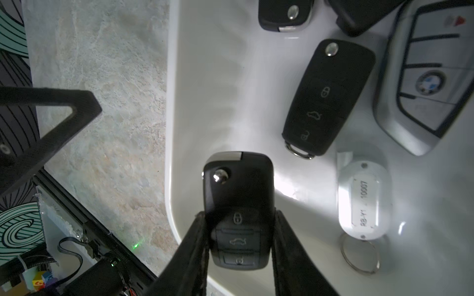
The silver key at (431, 76) and the white tag at (364, 200): distance in inches? A rough figure will do. Spell it out.
three inches
The white tag at (364, 200) or the black car key at (238, 195), farther from camera?
the white tag
Can you estimate how long the white tag at (364, 200) is in inches? A rough figure will do. Spell it out.
two inches
